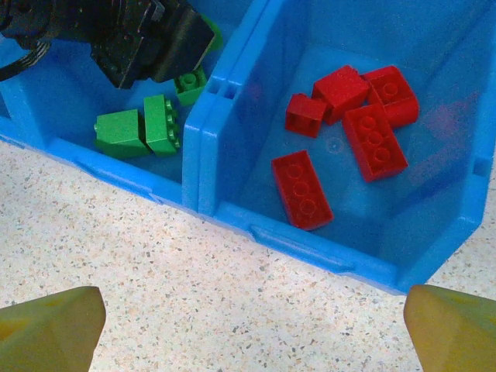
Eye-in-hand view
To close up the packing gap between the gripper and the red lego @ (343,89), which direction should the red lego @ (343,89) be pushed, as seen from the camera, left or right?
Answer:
left
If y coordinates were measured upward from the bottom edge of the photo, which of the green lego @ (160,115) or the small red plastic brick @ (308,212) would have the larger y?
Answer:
the green lego
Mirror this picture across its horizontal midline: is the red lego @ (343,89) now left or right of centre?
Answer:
right
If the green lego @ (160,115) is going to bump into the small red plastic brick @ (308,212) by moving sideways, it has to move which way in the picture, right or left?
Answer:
right
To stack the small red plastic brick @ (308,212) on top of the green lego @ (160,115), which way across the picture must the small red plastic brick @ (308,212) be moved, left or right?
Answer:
left
